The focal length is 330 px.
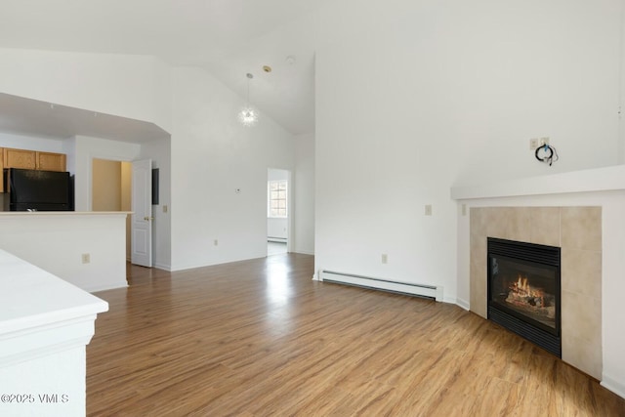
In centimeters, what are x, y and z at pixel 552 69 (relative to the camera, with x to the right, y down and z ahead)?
(248, -143, 337)

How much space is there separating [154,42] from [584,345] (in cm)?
573

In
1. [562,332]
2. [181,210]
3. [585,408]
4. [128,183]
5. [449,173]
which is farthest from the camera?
[128,183]

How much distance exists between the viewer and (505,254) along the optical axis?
311 cm

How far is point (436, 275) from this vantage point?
4.10 meters

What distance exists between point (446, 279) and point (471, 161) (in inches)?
57.5

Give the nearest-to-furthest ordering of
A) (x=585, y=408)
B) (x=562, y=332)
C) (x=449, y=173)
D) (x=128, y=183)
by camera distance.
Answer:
(x=585, y=408)
(x=562, y=332)
(x=449, y=173)
(x=128, y=183)

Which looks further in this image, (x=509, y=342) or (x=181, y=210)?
(x=181, y=210)

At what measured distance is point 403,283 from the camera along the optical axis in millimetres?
4320

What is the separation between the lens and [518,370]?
7.64 ft

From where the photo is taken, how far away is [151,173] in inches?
245

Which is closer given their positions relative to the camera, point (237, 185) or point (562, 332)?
point (562, 332)

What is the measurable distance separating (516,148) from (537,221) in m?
1.19

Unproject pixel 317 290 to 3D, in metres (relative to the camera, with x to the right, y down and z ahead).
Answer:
(0.08, 1.15, 4.57)

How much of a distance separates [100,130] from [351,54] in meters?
4.42

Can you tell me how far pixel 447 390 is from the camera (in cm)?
208

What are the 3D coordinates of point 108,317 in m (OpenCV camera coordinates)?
(-2.13, 1.14, 3.40)

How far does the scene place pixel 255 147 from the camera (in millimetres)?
7391

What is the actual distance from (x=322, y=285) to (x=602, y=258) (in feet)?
10.9

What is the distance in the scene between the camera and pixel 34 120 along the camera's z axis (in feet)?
16.4

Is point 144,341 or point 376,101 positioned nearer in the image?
point 144,341

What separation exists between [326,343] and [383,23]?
13.6 feet

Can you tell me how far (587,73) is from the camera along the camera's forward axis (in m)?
3.21
